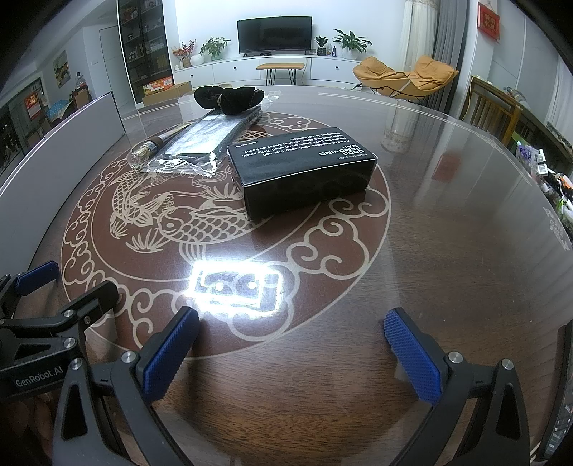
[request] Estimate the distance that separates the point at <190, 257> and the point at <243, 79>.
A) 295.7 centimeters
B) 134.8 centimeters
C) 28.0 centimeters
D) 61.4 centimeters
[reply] A
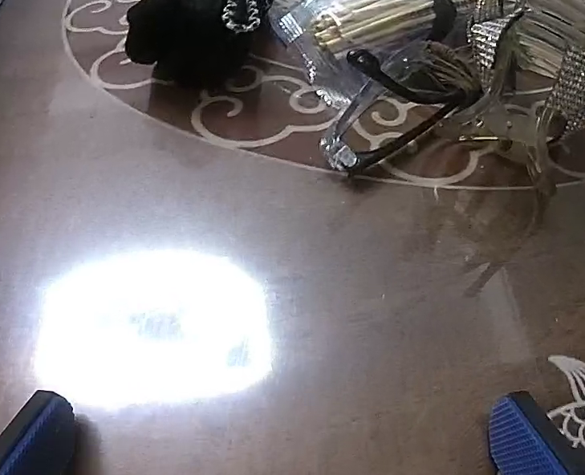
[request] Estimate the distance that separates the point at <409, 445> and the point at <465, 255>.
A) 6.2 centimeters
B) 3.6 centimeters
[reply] A
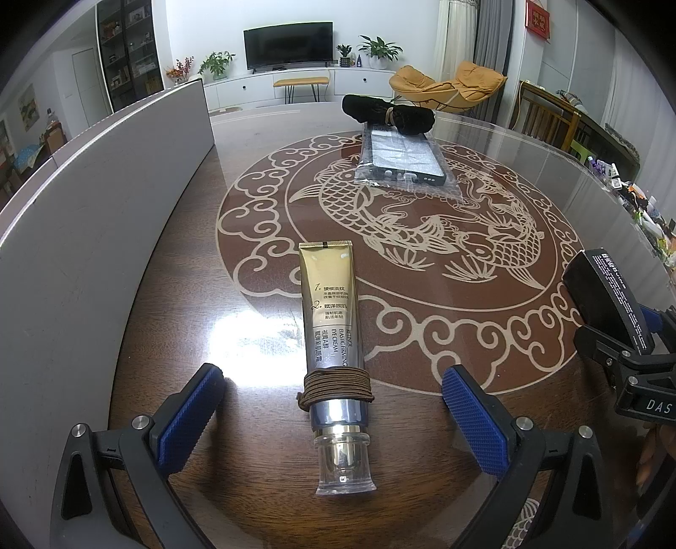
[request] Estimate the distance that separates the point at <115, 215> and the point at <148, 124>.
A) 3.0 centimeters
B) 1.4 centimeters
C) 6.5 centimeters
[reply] C
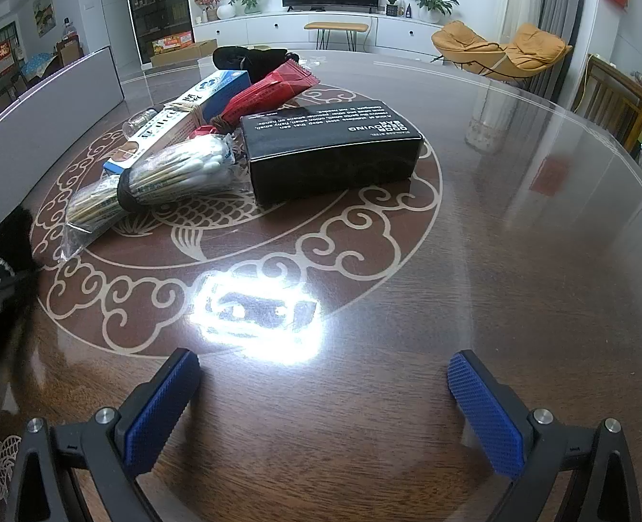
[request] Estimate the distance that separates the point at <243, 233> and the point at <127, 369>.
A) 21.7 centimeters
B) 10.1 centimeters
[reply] B
